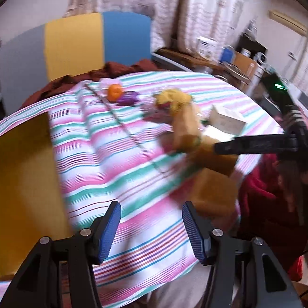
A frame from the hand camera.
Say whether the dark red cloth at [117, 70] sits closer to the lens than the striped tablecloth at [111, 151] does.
no

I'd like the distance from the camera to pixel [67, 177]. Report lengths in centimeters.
19.7 cm

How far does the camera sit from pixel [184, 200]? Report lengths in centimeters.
20.3 cm

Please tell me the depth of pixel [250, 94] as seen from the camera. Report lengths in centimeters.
187.9 cm

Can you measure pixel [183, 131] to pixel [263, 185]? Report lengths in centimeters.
19.3 cm

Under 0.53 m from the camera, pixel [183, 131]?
yes

